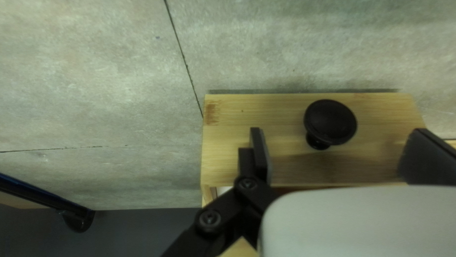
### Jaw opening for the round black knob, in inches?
1.2

